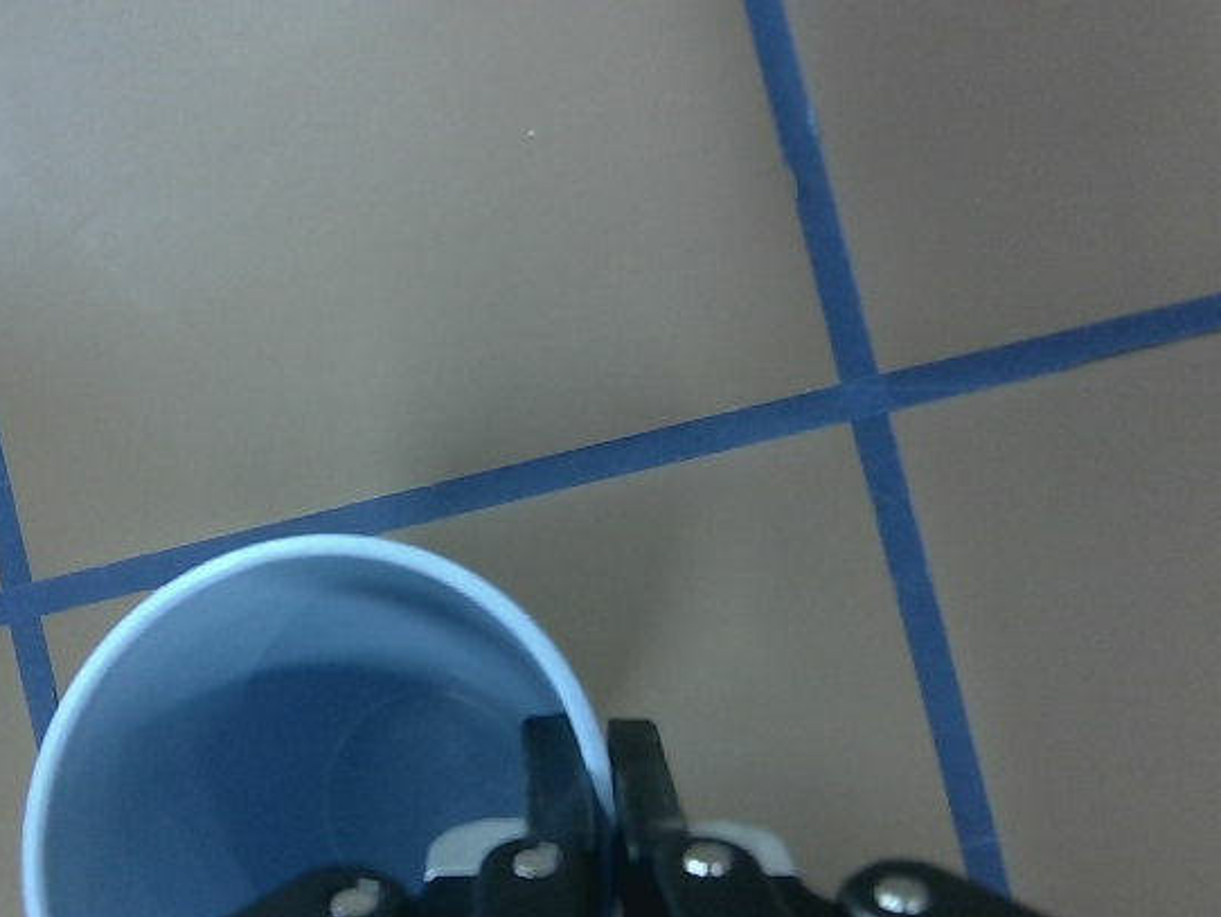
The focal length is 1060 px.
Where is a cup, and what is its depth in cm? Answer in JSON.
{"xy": [312, 704], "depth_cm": 23.0}
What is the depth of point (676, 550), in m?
0.279
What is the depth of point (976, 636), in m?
0.270
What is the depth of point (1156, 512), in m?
0.265
